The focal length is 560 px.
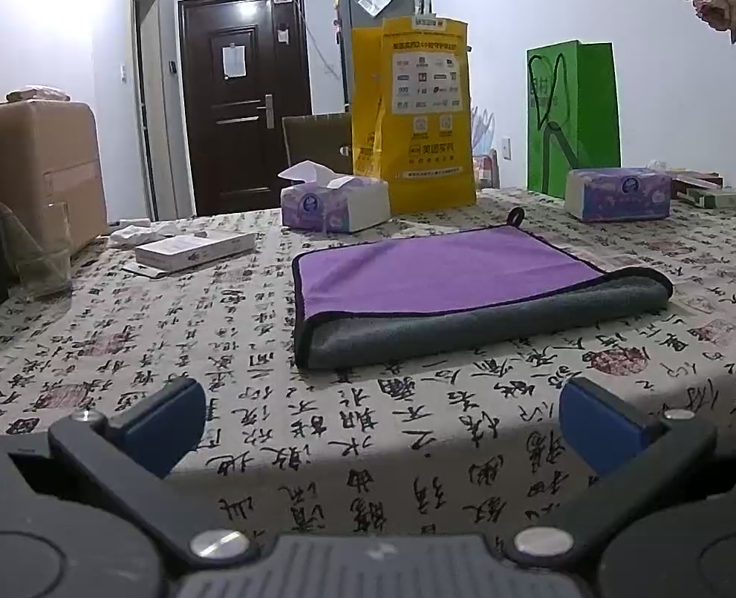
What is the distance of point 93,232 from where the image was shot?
81.6 centimetres

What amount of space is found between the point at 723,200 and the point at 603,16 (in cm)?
85.5

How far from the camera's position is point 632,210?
694mm

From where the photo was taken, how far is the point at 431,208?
880 mm

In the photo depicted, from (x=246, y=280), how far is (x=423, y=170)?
38.2cm

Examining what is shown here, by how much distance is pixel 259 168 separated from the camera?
16.107ft

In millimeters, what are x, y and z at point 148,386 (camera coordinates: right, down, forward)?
(-151, 62, 359)

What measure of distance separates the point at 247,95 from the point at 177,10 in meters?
1.125

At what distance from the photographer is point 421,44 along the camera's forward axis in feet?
2.513

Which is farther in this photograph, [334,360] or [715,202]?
[715,202]

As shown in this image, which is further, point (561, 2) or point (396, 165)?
point (561, 2)

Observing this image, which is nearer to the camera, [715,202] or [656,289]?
[656,289]

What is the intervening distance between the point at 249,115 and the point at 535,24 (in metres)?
3.523

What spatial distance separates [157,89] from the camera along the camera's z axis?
414.5 cm

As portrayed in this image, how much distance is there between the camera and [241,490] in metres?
0.270

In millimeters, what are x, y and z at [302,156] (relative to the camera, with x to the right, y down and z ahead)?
(-187, -401, 1532)

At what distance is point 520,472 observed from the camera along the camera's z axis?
28.5cm

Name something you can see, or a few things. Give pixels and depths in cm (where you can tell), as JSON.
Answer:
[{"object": "glass", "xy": [33, 250]}, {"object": "table", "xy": [535, 406], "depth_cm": 29.8}, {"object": "white box", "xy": [193, 250], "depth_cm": 64.8}, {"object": "grey underside", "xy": [486, 326], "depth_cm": 38.6}]
